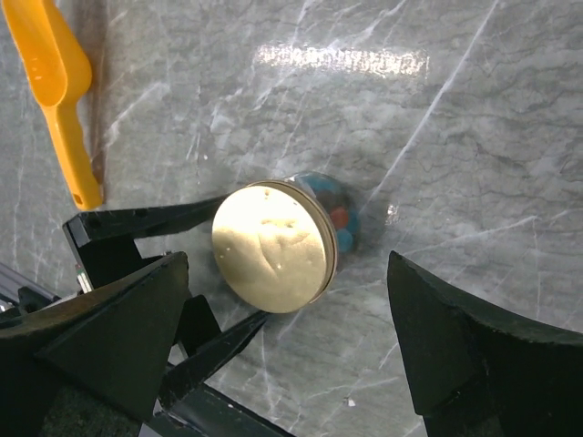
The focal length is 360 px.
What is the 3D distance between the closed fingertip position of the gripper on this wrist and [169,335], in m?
0.052

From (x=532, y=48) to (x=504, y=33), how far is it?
1.6cm

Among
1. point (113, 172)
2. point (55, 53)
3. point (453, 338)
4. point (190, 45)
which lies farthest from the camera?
point (113, 172)

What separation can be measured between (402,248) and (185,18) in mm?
245

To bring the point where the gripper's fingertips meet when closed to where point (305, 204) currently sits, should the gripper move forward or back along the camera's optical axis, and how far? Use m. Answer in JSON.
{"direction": "forward", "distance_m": 0.052}

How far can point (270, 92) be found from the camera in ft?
0.867

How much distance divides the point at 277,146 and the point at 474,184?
0.139m

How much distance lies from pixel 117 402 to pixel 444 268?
0.203m

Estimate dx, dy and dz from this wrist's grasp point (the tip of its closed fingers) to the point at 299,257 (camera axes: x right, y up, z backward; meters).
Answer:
(0.006, -0.005, -0.059)

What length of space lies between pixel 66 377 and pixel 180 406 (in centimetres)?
41.3

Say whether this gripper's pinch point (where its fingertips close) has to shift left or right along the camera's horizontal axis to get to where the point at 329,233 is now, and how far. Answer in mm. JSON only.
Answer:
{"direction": "right", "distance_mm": 23}

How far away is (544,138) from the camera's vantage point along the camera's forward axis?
0.629ft

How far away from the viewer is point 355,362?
29.0 centimetres

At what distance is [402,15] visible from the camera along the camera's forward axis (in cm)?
20.9

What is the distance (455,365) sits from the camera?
83mm

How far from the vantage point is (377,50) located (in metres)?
0.221

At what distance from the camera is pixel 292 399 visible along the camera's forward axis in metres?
0.337

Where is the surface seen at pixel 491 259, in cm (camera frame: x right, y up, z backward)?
(12.0, -2.6, -22.0)

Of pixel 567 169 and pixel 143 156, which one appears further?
pixel 143 156

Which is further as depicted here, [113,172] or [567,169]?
[113,172]

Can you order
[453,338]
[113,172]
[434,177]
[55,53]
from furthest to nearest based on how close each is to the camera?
[113,172] > [55,53] > [434,177] > [453,338]

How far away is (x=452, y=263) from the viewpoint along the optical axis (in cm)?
23.3

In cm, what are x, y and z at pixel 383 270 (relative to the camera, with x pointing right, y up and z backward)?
(6.1, -3.9, -25.8)

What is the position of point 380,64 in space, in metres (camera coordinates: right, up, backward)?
(0.051, 0.095, -0.222)

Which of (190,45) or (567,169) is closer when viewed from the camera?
(567,169)

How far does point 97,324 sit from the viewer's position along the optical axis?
3.30 inches

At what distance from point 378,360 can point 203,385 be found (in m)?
0.221
